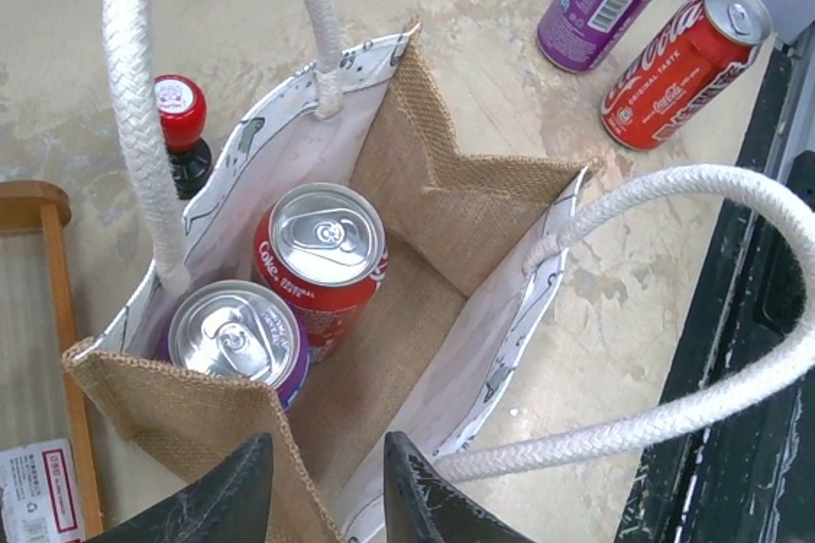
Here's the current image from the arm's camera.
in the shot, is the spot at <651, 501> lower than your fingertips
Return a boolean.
true

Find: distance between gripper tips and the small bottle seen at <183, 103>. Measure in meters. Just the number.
0.248

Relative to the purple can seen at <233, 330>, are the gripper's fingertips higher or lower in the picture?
lower

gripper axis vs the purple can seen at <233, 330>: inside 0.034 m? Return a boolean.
false

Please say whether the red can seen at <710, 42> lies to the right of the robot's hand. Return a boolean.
true

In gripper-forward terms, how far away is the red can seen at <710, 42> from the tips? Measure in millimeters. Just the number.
329

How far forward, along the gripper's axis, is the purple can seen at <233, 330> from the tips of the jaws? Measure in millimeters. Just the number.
84

